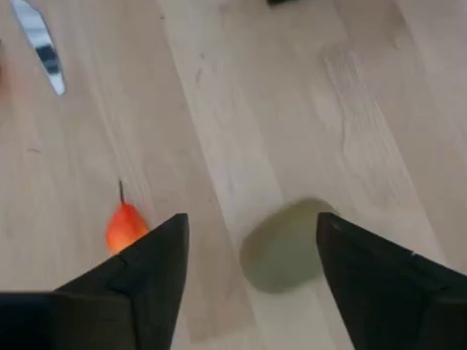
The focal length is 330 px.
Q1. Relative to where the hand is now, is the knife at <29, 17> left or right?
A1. left

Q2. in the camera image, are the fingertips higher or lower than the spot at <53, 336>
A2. higher

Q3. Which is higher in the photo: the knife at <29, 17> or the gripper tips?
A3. the knife at <29, 17>

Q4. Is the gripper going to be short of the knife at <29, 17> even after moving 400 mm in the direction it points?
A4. no

